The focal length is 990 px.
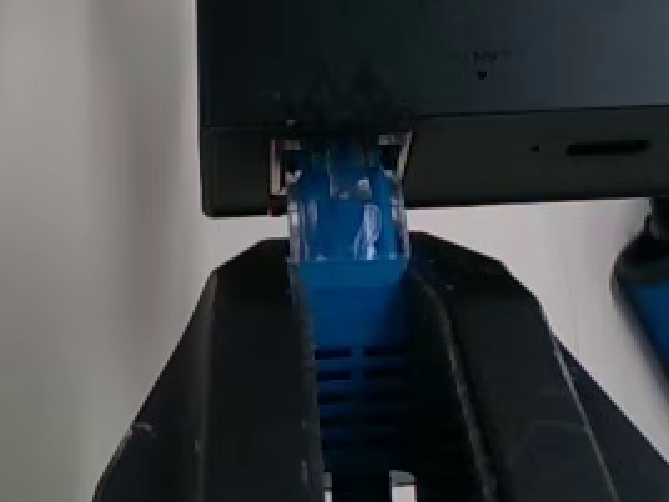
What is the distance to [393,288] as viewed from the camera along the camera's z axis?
91 millimetres

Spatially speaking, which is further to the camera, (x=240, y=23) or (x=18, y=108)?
(x=18, y=108)

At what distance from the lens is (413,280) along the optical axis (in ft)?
0.292

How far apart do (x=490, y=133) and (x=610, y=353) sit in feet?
0.879

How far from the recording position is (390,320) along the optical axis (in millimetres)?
91

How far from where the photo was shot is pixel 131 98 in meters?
0.200

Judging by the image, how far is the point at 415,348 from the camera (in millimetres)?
88

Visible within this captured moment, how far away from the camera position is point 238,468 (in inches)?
2.55

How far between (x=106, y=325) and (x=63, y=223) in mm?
20

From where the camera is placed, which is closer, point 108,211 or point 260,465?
point 260,465

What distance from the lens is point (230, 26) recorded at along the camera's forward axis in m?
0.102

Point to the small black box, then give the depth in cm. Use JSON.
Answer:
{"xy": [458, 6], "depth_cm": 10.4}

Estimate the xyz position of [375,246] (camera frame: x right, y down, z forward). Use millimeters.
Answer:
(4, -1, 92)

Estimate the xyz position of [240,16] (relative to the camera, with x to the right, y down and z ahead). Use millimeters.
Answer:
(-10, -25, 102)

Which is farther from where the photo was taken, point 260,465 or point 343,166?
point 343,166

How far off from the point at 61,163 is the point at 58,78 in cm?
1.8

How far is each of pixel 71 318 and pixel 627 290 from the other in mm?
247

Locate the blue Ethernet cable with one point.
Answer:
(345, 236)

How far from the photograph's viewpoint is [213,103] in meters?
0.097
